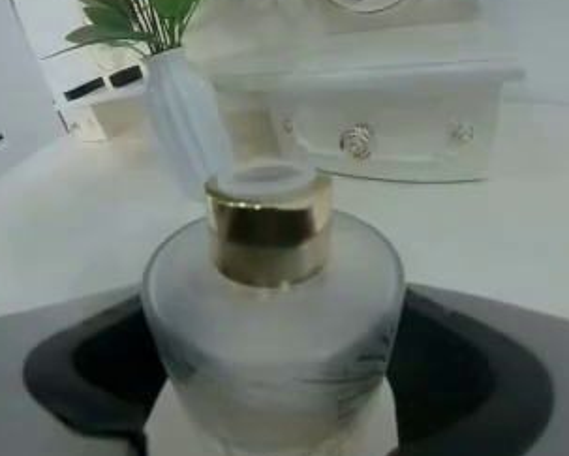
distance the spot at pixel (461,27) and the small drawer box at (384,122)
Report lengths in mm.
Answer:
The segment joining the spot at pixel (461,27) and the small drawer box at (384,122) has a length of 136 millimetres.
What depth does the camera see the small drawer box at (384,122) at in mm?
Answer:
From the lens, the small drawer box at (384,122) is about 157 millimetres away.
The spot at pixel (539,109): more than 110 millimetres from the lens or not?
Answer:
yes
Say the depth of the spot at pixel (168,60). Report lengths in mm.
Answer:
The camera is separated from the spot at pixel (168,60) by 160 millimetres.
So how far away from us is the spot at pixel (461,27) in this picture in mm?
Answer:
The distance from the camera to the spot at pixel (461,27) is 176 millimetres.
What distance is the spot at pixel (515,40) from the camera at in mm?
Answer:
Measured from the camera, the spot at pixel (515,40) is 180 millimetres away.
